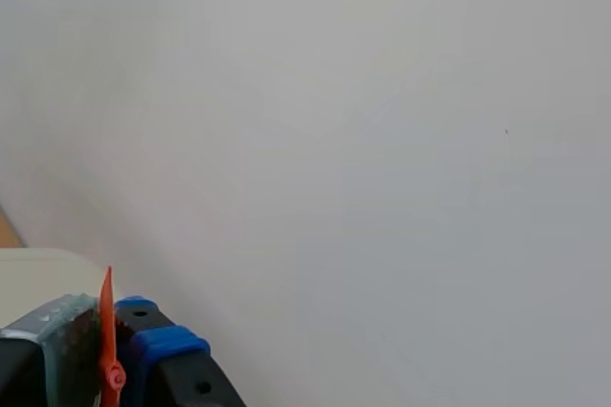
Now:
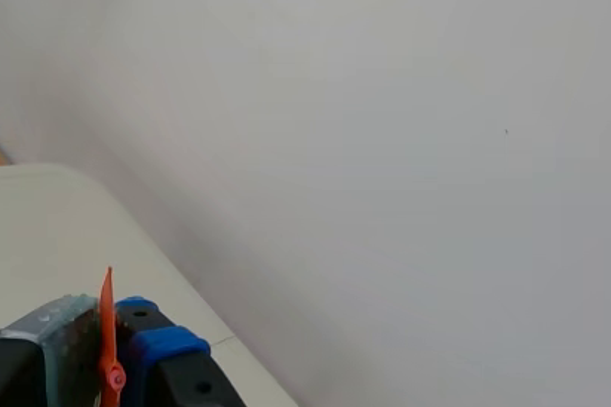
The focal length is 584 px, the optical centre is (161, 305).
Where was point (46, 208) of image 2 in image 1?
[49, 292]
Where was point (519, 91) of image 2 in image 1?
[491, 228]
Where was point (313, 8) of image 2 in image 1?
[311, 133]
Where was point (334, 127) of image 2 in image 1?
[324, 240]
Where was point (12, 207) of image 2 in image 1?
[18, 289]
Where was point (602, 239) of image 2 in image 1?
[564, 370]
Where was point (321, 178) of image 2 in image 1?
[309, 285]
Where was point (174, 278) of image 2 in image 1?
hidden
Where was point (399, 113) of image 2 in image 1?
[383, 235]
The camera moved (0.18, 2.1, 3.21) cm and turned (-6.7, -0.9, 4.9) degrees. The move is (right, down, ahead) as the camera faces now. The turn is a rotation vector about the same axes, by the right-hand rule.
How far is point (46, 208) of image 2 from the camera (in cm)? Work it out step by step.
Match in image 1: (49, 292)
Lens distortion: small
With the camera's turn undone = (49, 292) rotated by (6.7, 0.9, -4.9) degrees = (54, 233)
Disparity in y = 233 − 208 = 25 px
Pixels from centre = 233 − 305 = -72 px
Depth = (focal length × move down − pixels from centre × move ahead) / disparity = (584 × 2.1 − (-72) × 3.21) / 25 = (1226.4 − (-231.12)) / 25 = 1457.52 / 25 = 58.3 cm
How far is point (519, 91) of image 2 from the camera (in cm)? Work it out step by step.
Match in image 1: (491, 228)
Lens distortion: too large to triangulate
Depth ≈ 47.5 cm
